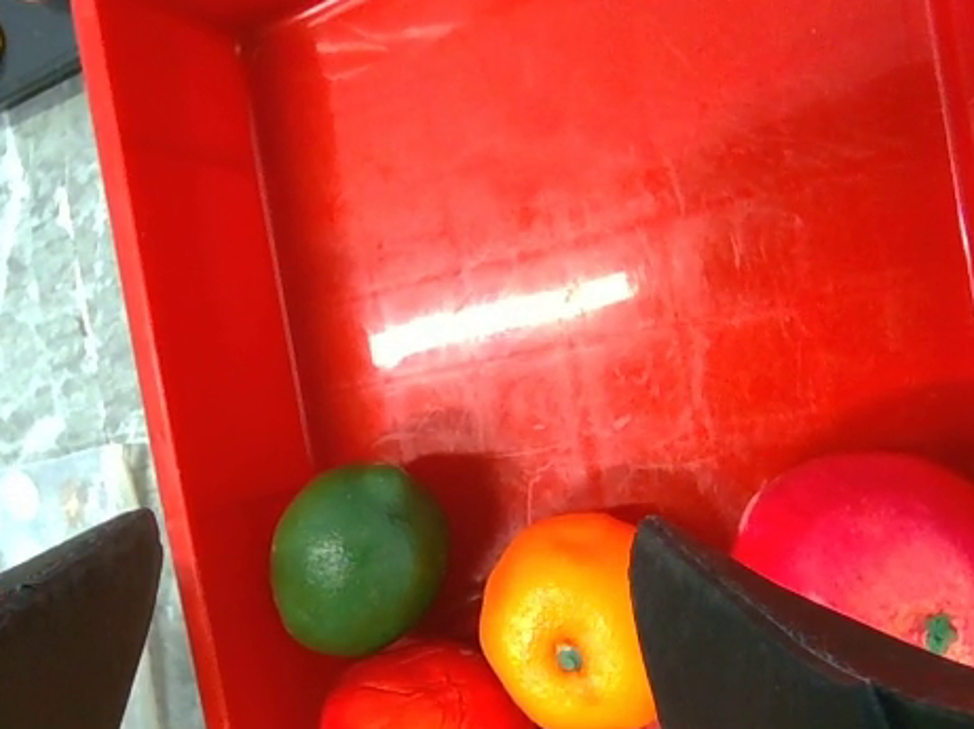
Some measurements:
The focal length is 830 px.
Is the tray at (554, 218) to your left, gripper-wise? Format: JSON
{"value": false}

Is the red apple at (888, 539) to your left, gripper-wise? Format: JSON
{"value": false}

